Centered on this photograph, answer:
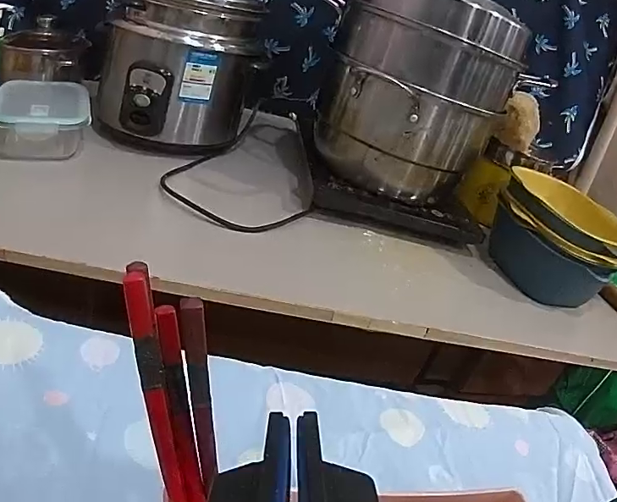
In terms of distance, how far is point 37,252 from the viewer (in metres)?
0.481

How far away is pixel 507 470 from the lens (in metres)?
0.450

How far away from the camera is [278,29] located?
95.7 cm

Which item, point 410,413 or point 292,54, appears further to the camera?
point 292,54

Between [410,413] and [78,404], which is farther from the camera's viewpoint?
[410,413]

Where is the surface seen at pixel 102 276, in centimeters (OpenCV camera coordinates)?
(-20.8, 2.4, 49.9)

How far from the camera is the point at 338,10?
935 millimetres

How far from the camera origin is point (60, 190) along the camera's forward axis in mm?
593

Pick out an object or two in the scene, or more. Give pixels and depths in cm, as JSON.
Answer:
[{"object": "blue dotted cloth", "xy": [22, 461], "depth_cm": 29.9}]

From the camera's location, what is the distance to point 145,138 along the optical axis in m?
0.734

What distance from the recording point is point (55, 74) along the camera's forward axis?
801 mm

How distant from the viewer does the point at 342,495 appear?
91mm

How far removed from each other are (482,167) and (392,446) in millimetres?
609

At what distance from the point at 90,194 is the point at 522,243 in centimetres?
59.8

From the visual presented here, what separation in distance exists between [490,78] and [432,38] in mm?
105

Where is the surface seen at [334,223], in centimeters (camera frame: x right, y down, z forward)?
(3.7, -4.0, 73.7)

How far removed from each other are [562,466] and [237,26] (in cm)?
71.9

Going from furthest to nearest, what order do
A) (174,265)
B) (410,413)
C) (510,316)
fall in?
(510,316), (174,265), (410,413)
